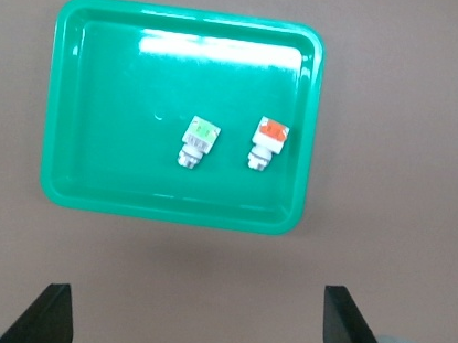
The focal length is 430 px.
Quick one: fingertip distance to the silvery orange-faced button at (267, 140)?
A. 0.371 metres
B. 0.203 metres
A

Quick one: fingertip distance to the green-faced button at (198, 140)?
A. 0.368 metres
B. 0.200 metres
A

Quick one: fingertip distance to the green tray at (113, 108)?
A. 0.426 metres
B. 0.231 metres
A

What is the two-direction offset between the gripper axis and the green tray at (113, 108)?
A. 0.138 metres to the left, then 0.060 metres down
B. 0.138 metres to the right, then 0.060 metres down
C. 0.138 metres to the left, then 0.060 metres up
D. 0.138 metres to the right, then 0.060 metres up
C

